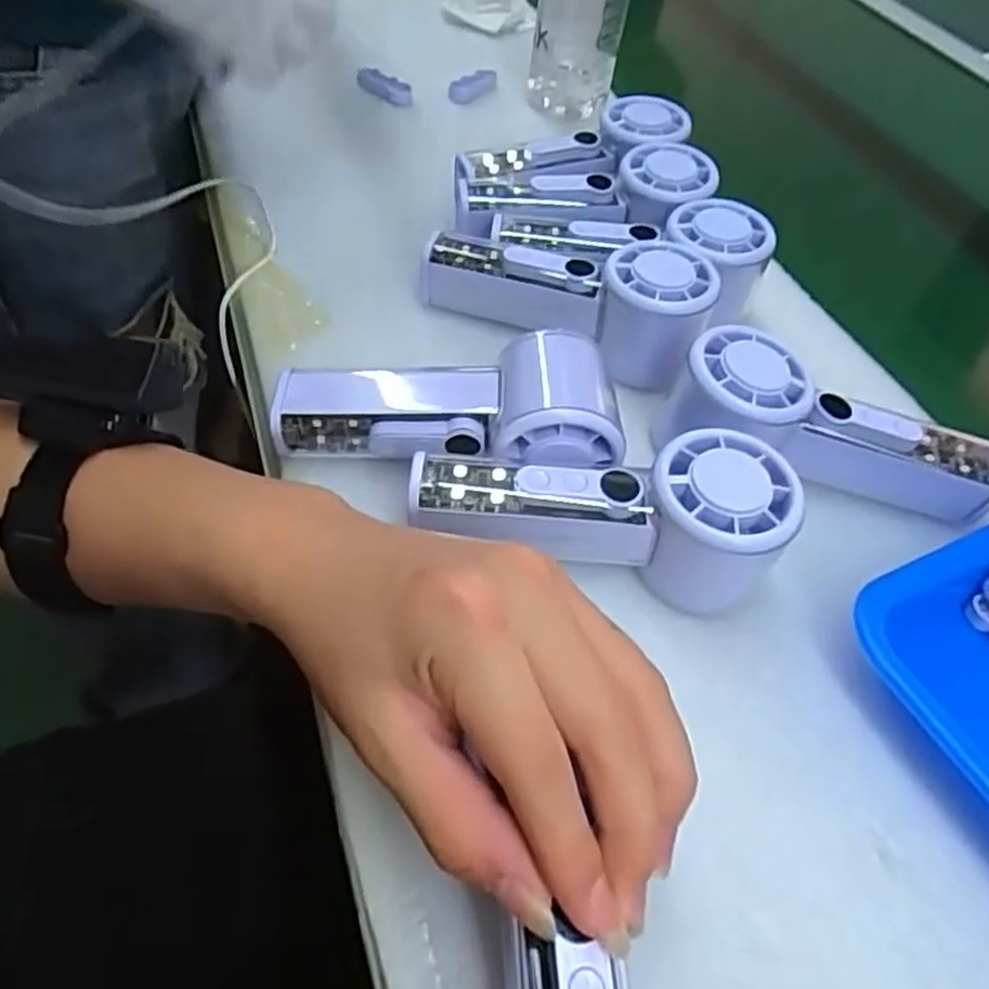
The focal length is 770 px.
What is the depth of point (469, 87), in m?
0.605
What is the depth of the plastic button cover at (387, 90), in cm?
59.6
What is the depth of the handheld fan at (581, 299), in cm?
41.0
